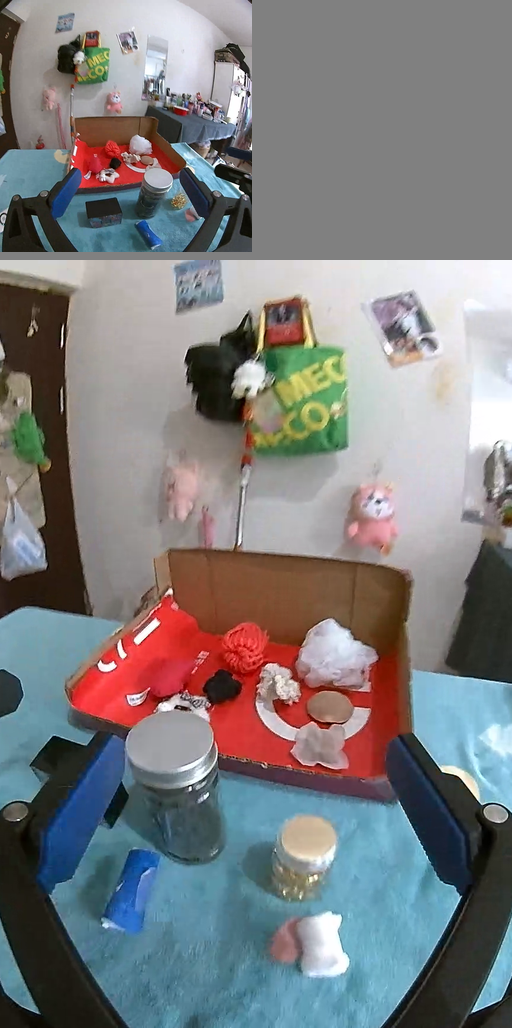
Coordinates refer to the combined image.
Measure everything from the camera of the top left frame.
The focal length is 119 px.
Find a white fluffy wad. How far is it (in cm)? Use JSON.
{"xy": [140, 145], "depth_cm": 46.9}
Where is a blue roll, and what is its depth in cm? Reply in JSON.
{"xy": [147, 232], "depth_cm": 18.9}
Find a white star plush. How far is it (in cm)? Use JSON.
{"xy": [108, 174], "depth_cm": 35.8}
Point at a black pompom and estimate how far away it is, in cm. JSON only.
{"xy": [115, 163], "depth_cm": 38.2}
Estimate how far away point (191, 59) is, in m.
1.322
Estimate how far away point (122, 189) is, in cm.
31.3
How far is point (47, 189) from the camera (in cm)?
26.5
